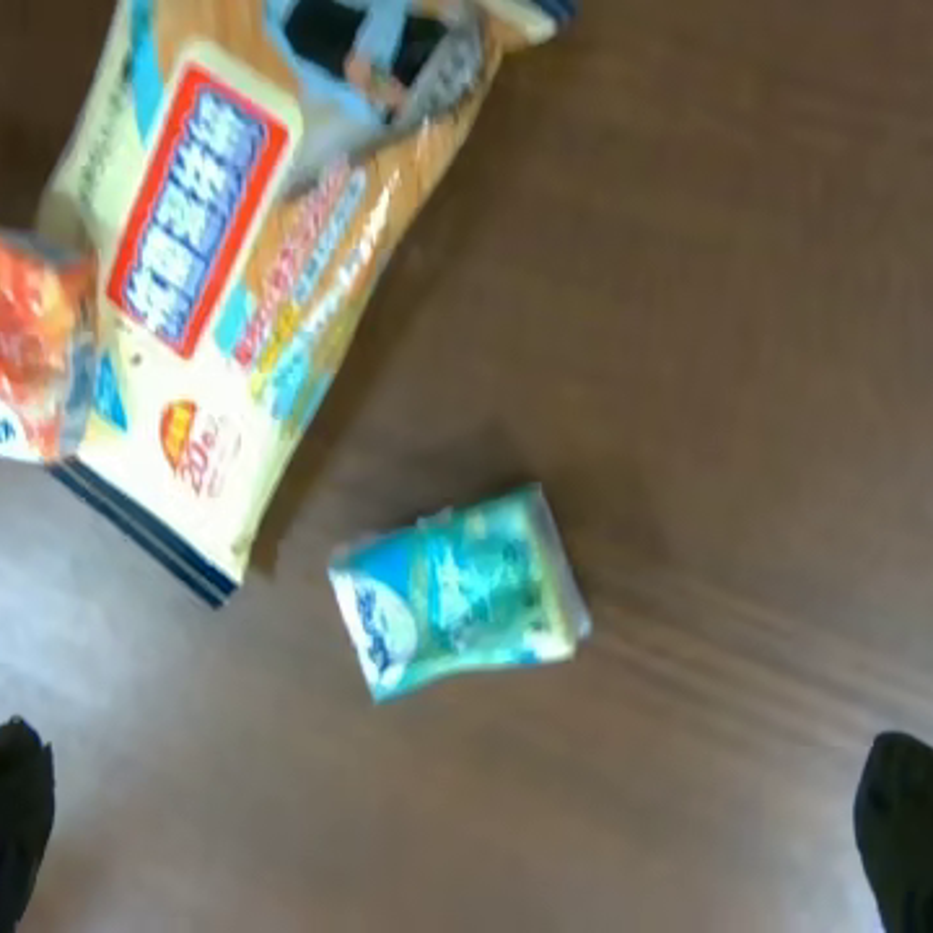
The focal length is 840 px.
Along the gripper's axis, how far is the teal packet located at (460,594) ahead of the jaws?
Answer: approximately 0.150 m
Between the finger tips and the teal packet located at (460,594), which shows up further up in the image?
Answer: the teal packet located at (460,594)
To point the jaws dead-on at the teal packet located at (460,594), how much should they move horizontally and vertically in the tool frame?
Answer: right by 0.002 m and down by 0.075 m
